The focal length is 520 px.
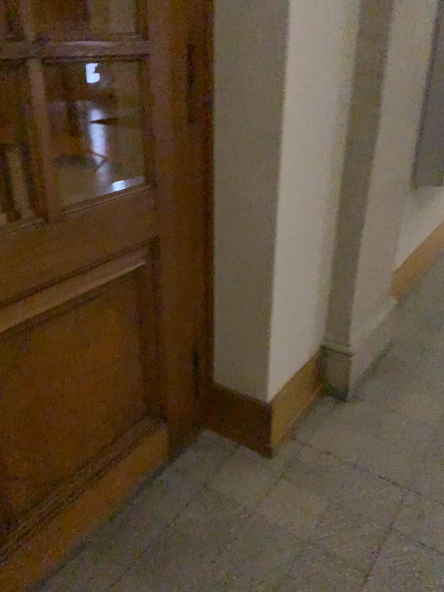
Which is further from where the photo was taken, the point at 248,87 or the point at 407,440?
the point at 407,440

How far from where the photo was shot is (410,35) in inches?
72.3

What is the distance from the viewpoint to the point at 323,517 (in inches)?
68.9

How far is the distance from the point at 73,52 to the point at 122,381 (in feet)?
3.04

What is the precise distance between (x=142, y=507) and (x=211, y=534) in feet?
0.86

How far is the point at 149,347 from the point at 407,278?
7.22ft

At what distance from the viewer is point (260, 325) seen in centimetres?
184

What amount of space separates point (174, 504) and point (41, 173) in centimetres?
118

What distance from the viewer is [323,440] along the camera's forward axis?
2.08 m

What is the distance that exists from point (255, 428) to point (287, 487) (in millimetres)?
253

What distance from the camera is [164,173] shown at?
1.51 m

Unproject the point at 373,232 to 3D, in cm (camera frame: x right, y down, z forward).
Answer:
(65, -27, 225)

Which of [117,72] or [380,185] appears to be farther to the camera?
[380,185]

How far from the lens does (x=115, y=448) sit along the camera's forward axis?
1.65 m

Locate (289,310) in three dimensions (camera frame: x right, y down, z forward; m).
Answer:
(0.26, 0.06, 1.98)

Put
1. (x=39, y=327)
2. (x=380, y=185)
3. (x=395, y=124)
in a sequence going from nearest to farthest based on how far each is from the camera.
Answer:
(x=39, y=327) < (x=395, y=124) < (x=380, y=185)

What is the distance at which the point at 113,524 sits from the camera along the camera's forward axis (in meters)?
1.73

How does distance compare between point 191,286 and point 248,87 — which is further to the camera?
point 191,286

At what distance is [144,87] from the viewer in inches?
56.4

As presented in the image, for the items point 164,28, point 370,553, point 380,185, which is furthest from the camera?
point 380,185

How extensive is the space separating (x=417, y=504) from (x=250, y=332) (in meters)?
0.81

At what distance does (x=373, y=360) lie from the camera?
2589 mm

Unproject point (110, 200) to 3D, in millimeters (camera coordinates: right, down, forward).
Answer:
(-292, -250, 1364)
